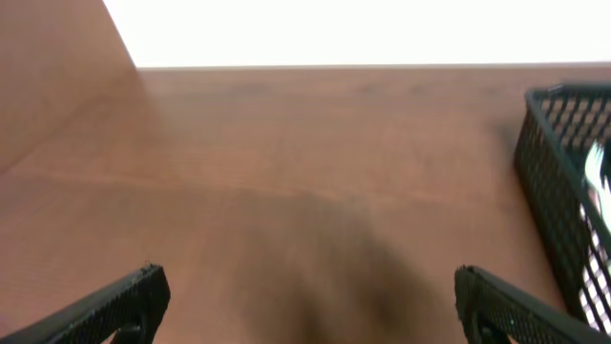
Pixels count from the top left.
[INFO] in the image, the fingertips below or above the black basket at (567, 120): below
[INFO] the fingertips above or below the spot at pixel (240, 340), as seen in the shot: above
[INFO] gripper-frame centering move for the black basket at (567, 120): right 29.4 cm; down 2.8 cm
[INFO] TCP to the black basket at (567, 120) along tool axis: 26.8 cm
